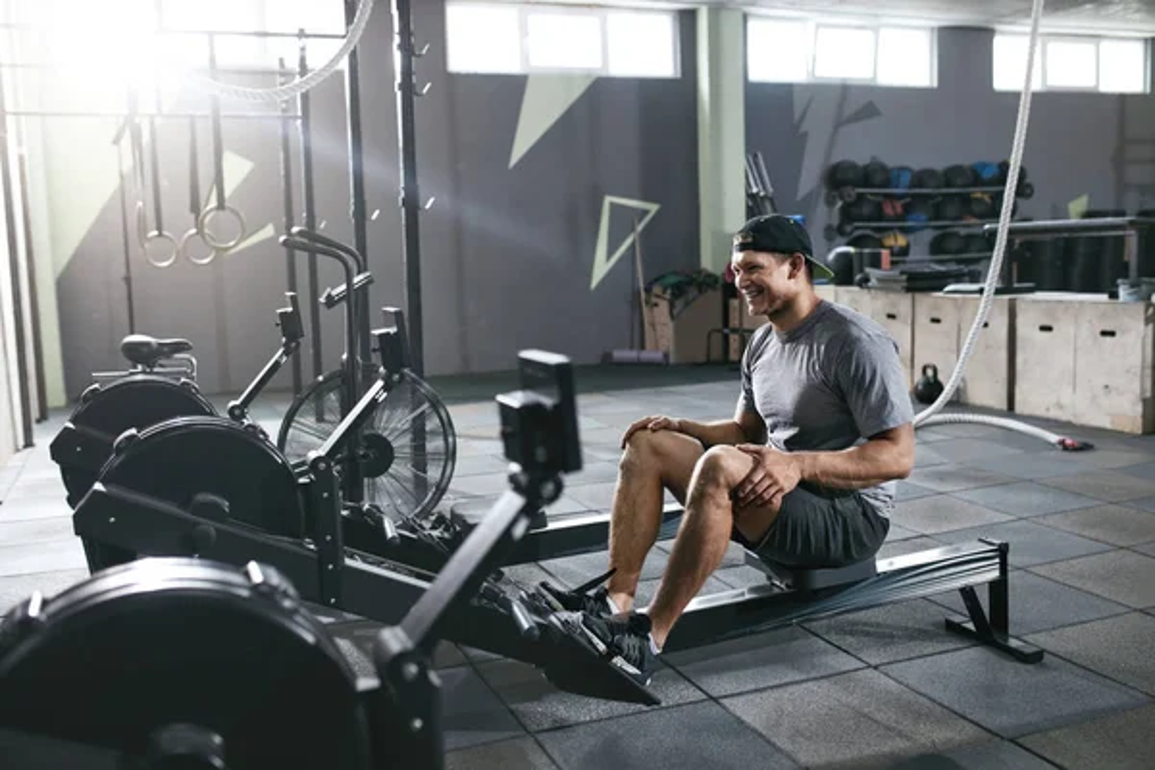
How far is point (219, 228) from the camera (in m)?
5.043
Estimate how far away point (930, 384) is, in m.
6.543
